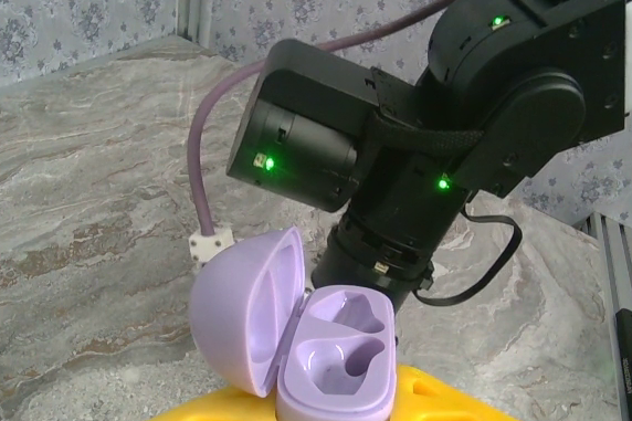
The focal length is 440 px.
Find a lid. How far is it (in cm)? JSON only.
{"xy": [246, 294], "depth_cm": 6.9}
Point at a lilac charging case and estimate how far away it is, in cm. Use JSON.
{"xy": [323, 347], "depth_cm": 8.0}
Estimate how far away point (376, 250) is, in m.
0.234
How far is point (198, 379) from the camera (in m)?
0.308
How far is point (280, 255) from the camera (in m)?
0.089
